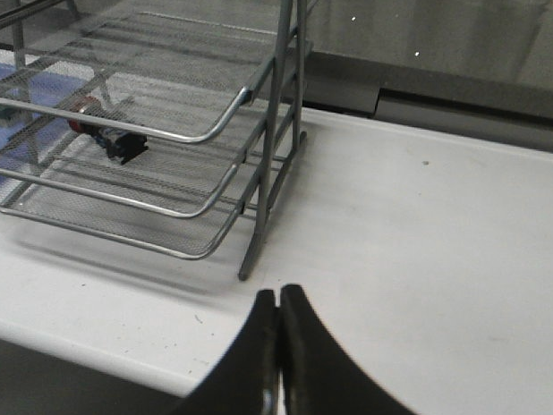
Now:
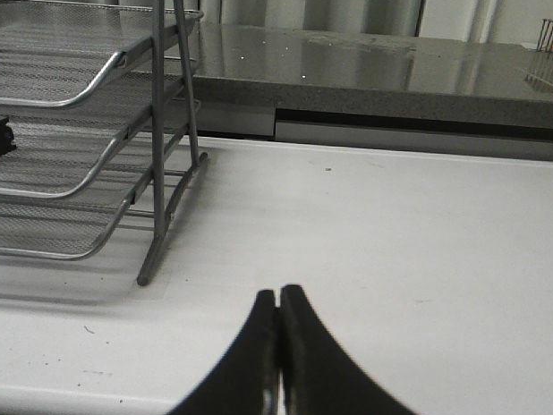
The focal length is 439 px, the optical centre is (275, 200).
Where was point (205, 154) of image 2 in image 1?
[304, 133]
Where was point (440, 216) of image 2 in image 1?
[537, 239]
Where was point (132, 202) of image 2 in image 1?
[242, 211]
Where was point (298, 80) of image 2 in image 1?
[410, 59]
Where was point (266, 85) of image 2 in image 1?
[374, 64]
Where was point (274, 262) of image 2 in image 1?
[359, 272]
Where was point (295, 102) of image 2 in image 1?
[403, 84]
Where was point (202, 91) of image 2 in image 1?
[310, 64]
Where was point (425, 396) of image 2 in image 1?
out of view
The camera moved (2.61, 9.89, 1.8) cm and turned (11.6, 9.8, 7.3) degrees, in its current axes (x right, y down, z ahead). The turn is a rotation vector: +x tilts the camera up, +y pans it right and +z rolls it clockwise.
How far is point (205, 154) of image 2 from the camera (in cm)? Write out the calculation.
Same point in image 1: (304, 133)
Lens distortion: small
Corrected for the turn = (304, 133) rotated by (-11.6, -9.8, -7.3) degrees = (226, 224)
Disparity in y = 224 − 154 = 70 px
Pixels from centre = 224 − 200 = 24 px
Depth = (focal length × move down − pixels from centre × move ahead) ÷ disparity = (439 × 9.89 − 24 × 1.8) ÷ 70 = (4341.71 − 43.2) ÷ 70 = 4298.51 ÷ 70 = 61.4 cm
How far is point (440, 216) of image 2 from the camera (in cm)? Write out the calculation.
Same point in image 1: (537, 239)
Lens distortion: small
Corrected for the turn = (537, 239) rotated by (-11.6, -9.8, -7.3) degrees = (458, 296)
Disparity in y = 296 − 216 = 80 px
Pixels from centre = 296 − 200 = 96 px
Depth = (focal length × move down − pixels from centre × move ahead) ÷ disparity = (439 × 9.89 − 96 × 1.8) ÷ 80 = (4341.71 − 172.8) ÷ 80 = 4168.91 ÷ 80 = 52.1 cm
